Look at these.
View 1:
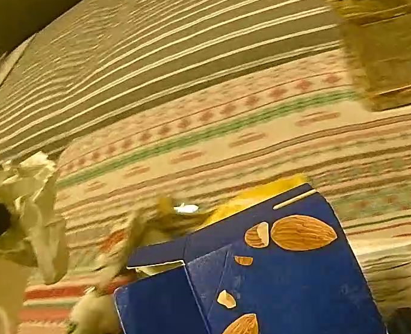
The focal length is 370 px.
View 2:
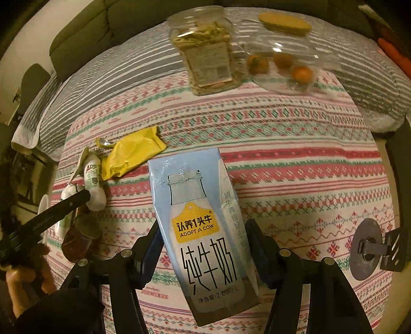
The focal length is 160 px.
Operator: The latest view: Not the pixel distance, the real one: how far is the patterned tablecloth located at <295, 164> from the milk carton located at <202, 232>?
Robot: Approx. 6.0 inches
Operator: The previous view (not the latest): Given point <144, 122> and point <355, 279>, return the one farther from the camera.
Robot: Point <144, 122>
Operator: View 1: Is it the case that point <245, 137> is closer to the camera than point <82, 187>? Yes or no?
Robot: Yes
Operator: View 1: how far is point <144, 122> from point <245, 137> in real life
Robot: Approx. 6.0 inches
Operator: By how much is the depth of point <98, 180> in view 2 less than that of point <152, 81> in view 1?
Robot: 10.6 inches
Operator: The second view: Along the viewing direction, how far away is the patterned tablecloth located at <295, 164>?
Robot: Approx. 7.0 inches
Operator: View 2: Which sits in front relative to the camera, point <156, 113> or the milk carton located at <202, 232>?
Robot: The milk carton located at <202, 232>
